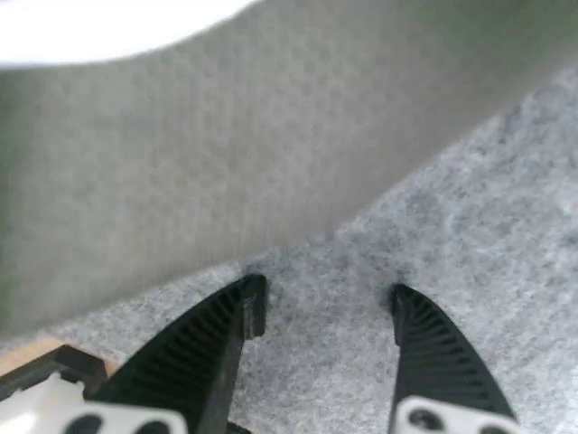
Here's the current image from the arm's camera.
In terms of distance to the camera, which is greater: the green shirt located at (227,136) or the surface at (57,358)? surface at (57,358)
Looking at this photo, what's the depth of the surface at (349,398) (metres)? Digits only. 0.134
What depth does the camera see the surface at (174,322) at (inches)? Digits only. 3.9
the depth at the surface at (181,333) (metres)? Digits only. 0.096
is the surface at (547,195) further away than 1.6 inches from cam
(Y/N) Y
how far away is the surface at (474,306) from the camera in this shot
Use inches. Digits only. 4.6
